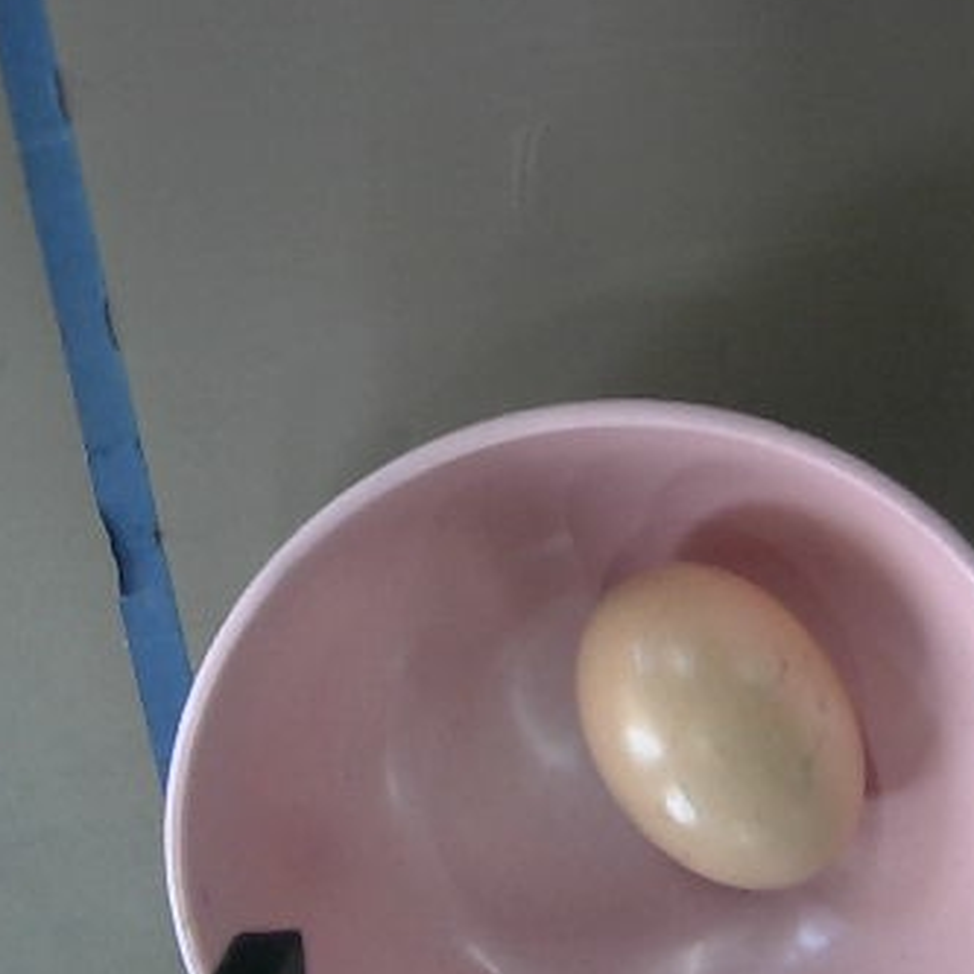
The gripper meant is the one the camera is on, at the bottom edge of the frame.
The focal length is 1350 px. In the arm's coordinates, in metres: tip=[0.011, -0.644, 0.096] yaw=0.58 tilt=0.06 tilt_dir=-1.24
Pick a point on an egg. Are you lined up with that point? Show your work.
Egg: at (720, 726)
Where the gripper would land: (688, 783)
Offset right in the picture ≈ 0.005 m
Offset up in the picture ≈ 0.009 m
Picture right, in the arm's axes = (cos(yaw), sin(yaw)) = (cos(0.58), sin(0.58)) = (0.836, 0.548)
Picture up, in the arm's axes = (-sin(yaw), cos(yaw)) = (-0.548, 0.836)
Move = offset right · picture right + offset up · picture up = 0.005 · (0.836, 0.548) + 0.009 · (-0.548, 0.836) = (-0.001, 0.010) m
Target = tip + move = (0.011, -0.644) + (-0.001, 0.010) = (0.010, -0.634) m
Length of the move = √((-0.001)² + 0.010²) = 0.010 m
Lined up (within 0.02 m)? 0.010 < 0.02, so yes
